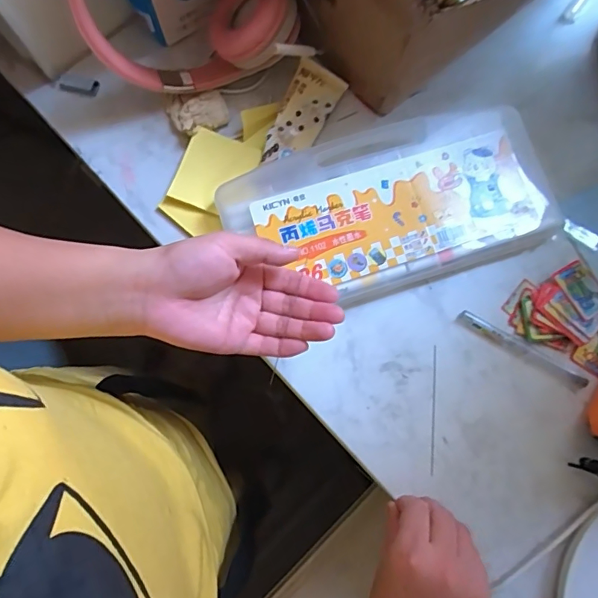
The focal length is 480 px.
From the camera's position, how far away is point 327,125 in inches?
18.00

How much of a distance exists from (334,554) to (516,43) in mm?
571

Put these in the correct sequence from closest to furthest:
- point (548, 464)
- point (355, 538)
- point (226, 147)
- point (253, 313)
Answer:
1. point (253, 313)
2. point (548, 464)
3. point (226, 147)
4. point (355, 538)

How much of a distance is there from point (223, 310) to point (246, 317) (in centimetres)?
1.9

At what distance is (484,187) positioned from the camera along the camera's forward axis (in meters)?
0.422

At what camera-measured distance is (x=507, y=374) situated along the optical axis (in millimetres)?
418

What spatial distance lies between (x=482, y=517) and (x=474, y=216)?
25.3cm

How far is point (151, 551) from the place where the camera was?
0.268 metres

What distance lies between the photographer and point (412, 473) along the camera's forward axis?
39.9 cm

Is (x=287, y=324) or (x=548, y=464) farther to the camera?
(x=548, y=464)

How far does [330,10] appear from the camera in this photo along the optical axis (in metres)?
0.414

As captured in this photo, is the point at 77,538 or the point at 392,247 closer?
the point at 77,538

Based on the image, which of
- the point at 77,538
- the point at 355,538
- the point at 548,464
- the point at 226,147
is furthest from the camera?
the point at 355,538

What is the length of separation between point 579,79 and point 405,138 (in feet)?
0.668

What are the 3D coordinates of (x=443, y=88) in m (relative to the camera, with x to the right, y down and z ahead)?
(0.141, -0.206, 0.467)

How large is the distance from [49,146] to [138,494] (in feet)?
3.822

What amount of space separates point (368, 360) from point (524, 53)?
349 millimetres

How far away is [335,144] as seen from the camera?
0.433 m

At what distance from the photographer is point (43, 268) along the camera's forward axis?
302 millimetres

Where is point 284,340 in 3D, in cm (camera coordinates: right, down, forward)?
(-1.1, 3.1, 35.3)

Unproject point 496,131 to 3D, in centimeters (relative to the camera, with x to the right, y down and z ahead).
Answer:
(18.0, -15.2, 43.5)

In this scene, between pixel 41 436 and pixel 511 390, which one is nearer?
pixel 41 436

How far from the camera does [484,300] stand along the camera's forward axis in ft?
1.420
